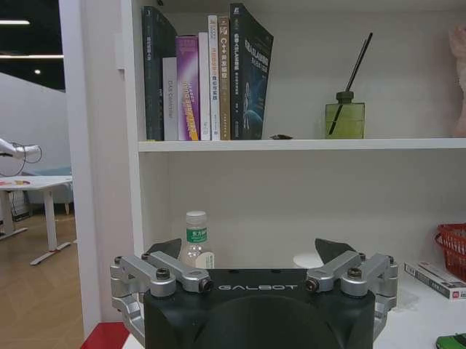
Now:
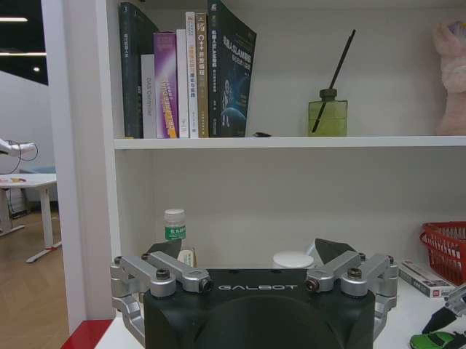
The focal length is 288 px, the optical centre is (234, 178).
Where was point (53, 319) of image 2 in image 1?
[59, 322]
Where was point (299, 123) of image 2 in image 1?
[316, 125]
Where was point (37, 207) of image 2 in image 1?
[40, 209]
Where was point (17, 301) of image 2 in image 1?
[23, 303]
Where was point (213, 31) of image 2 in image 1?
[236, 34]
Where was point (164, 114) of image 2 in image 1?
[186, 117]
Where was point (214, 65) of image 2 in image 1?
[236, 68]
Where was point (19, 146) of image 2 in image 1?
[24, 148]
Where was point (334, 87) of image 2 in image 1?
[351, 89]
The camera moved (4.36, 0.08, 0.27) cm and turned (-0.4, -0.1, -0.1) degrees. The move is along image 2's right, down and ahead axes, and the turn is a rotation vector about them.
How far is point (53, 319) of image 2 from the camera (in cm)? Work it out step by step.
Match in image 1: (59, 322)
Lens distortion: small
Without the rotation = (59, 322) rotated by (0.4, 0.1, 0.1) degrees = (60, 319)
Shift in x = 60 - 53 = 7 px, too small to triangulate
Estimated depth: about 181.8 cm
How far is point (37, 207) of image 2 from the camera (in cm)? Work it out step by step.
Match in image 1: (40, 209)
Lens distortion: small
Without the rotation = (40, 209) rotated by (0.4, 0.1, 0.1) degrees = (41, 207)
Shift in x = 41 - 37 = 4 px, too small to triangulate
Estimated depth: about 455.0 cm
